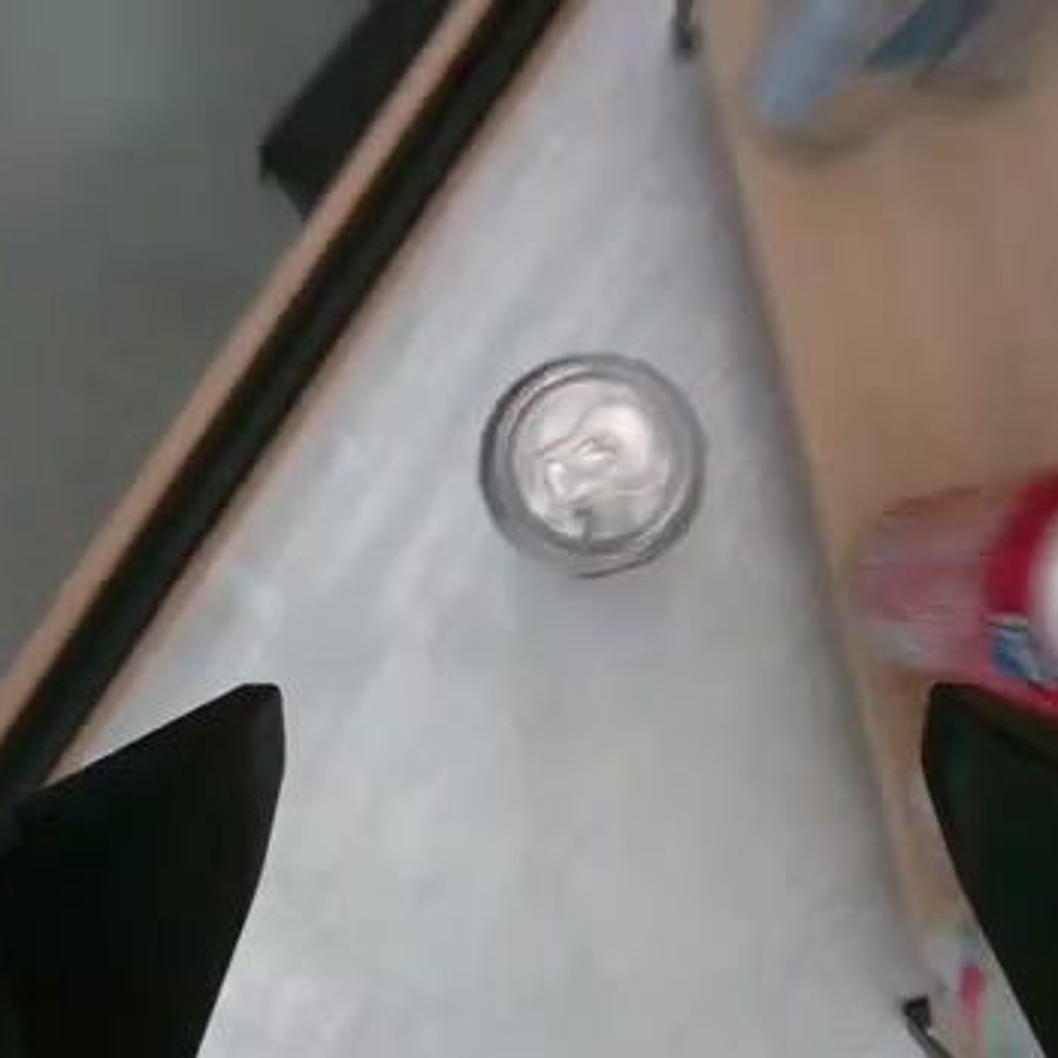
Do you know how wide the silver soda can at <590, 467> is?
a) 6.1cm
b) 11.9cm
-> a
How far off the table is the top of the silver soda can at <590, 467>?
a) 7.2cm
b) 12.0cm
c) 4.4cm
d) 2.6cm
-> b
